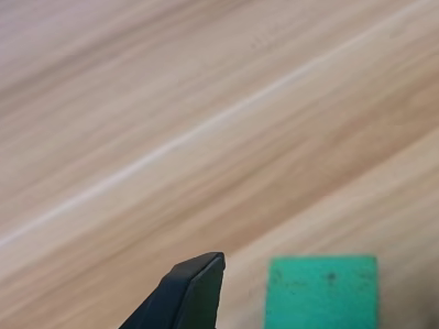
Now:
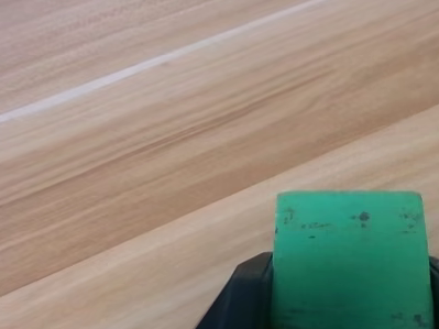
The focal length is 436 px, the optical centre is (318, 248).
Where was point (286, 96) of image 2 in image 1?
[273, 163]
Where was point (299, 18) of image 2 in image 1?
[278, 93]
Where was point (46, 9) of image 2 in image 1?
[78, 114]
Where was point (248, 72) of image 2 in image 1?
[240, 146]
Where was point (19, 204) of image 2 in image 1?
[76, 278]
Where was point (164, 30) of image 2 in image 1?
[171, 119]
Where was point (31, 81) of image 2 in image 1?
[73, 177]
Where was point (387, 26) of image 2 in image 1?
[350, 90]
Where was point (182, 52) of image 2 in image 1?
[186, 136]
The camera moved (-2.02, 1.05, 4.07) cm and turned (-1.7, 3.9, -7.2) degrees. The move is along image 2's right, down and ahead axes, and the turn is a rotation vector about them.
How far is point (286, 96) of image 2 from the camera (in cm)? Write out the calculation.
Same point in image 1: (273, 163)
Lens distortion: small
With the camera's turn undone = (273, 163) rotated by (1.7, -3.9, 7.2) degrees = (254, 142)
Disparity in y = 142 - 96 = 46 px
Pixels from centre = 142 - 248 = -106 px
Depth = (focal length * move down - pixels from centre * move ahead) / disparity = (436 * 1.05 - (-106) * 4.07) / 46 = (457.8 - (-431.42)) / 46 = 889.22 / 46 = 19.3 cm
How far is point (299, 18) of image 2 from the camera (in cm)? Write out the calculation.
Same point in image 1: (278, 93)
Lens distortion: small
With the camera's turn undone = (278, 93) rotated by (1.7, -3.9, 7.2) degrees = (268, 71)
Disparity in y = 71 - 18 = 53 px
Pixels from centre = 71 - 248 = -177 px
Depth = (focal length * move down - pixels from centre * move ahead) / disparity = (436 * 1.05 - (-177) * 4.07) / 53 = (457.8 - (-720.39)) / 53 = 1178.19 / 53 = 22.2 cm
